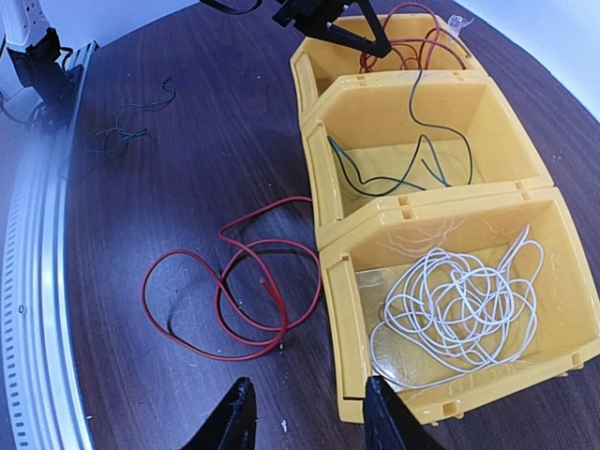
The range from the camera to the point at (81, 294) is 26.4 cm.
The point at (474, 187) sits 18.6 cm from the camera.
Of the point at (245, 412) and the point at (400, 38), the shallower in depth is the point at (245, 412).
